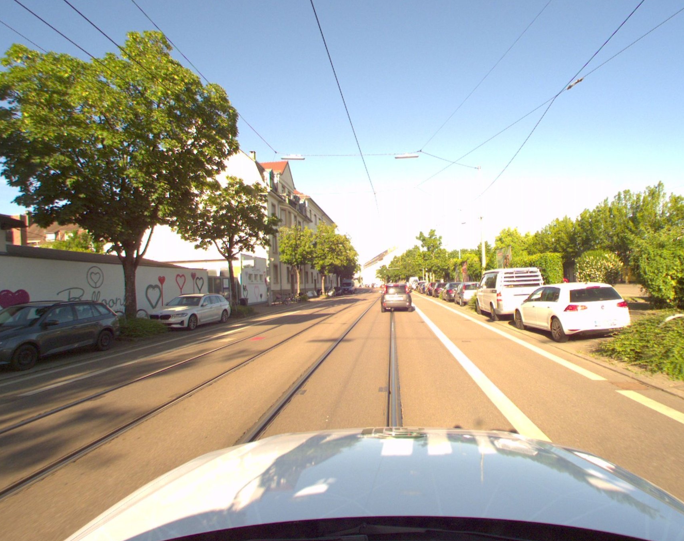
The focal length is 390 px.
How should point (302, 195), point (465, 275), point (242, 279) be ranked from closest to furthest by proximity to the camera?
point (302, 195)
point (242, 279)
point (465, 275)

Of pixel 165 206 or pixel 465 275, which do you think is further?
pixel 465 275

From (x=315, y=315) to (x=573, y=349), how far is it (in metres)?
13.7

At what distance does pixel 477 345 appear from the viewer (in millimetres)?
9119

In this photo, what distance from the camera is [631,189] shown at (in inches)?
1578

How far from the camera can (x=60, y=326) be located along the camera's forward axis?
10749 mm

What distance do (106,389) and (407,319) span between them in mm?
11358

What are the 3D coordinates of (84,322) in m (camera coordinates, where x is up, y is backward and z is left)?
(-1.41, -11.40, 6.88)

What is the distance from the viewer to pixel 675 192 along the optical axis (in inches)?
1382

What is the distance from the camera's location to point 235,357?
8.95 m

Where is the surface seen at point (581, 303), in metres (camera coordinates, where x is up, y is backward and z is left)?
(-0.79, -8.68, -5.78)

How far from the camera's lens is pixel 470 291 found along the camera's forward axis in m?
22.6

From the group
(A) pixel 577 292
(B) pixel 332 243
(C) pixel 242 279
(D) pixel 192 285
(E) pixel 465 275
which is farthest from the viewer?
(B) pixel 332 243

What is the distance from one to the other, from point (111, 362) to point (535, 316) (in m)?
10.9

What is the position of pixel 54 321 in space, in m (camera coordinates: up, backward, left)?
(-1.26, -10.40, 6.95)

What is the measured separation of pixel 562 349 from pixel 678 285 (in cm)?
532

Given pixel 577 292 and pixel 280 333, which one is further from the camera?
pixel 280 333

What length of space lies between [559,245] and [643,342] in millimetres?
50821

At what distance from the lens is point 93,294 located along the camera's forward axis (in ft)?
55.5

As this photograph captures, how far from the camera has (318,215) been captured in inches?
2641

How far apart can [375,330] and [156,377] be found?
22.1ft

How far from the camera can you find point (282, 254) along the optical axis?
39.3 metres

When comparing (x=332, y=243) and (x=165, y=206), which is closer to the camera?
(x=165, y=206)
